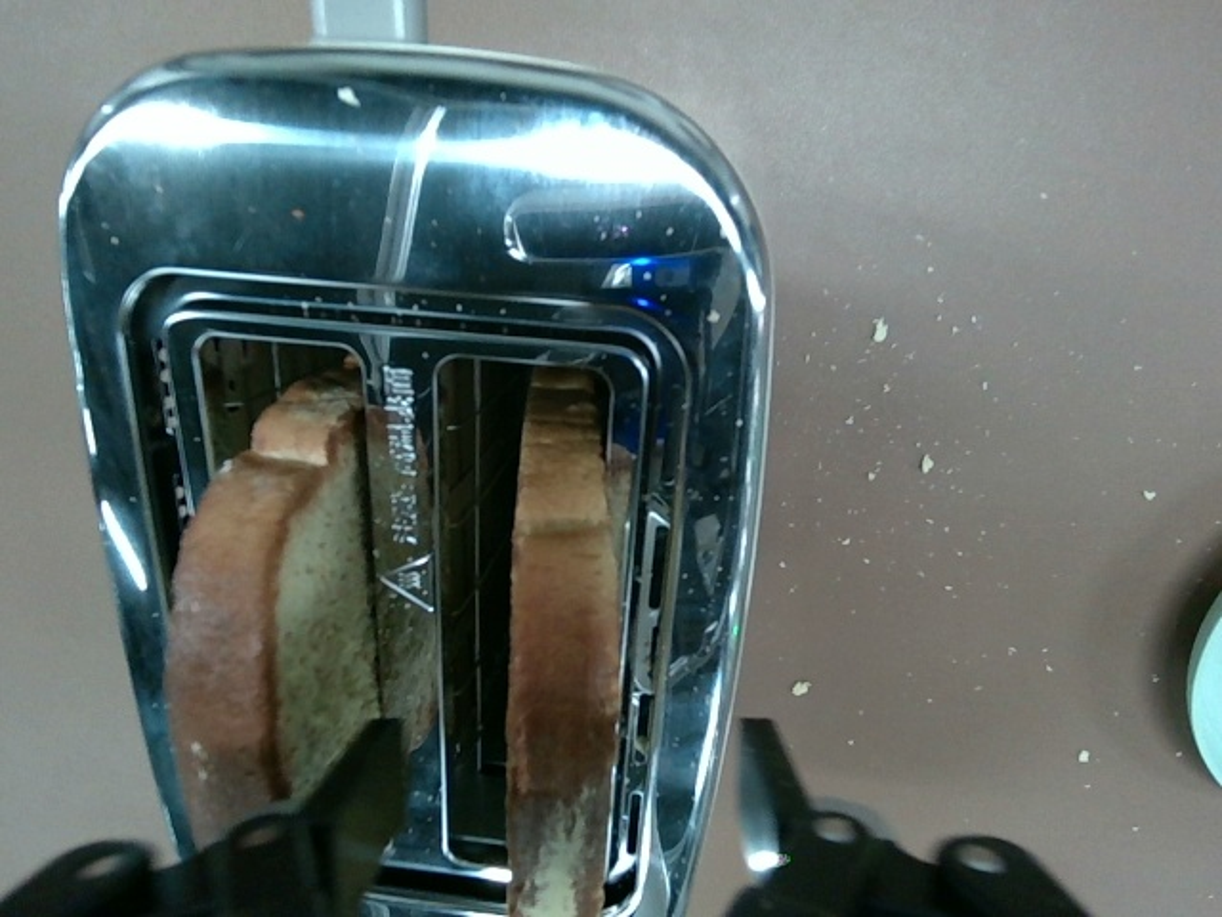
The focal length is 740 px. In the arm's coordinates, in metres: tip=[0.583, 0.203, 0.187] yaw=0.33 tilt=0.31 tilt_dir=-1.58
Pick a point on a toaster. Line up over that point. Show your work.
Toaster: pixel (440, 220)
Going straight down, the gripper lands at: (570, 746)
Offset right in the picture ~ -0.022 m
Offset up in the picture ~ 0.111 m
Picture right, in the arm's axes = (cos(yaw), sin(yaw)) = (cos(0.33), sin(0.33)) = (0.946, 0.324)
Picture up, in the arm's axes = (-sin(yaw), cos(yaw)) = (-0.324, 0.946)
Move = offset right * picture right + offset up * picture up = -0.022 * (0.946, 0.324) + 0.111 * (-0.324, 0.946) = (-0.057, 0.098) m
Goal = tip + move = (0.583, 0.203) + (-0.057, 0.098) = (0.526, 0.301) m
Length of the move = sqrt((-0.057)**2 + 0.098**2) = 0.113 m
Already lined up (within 0.02 m)? 0.113 >= 0.02, so no
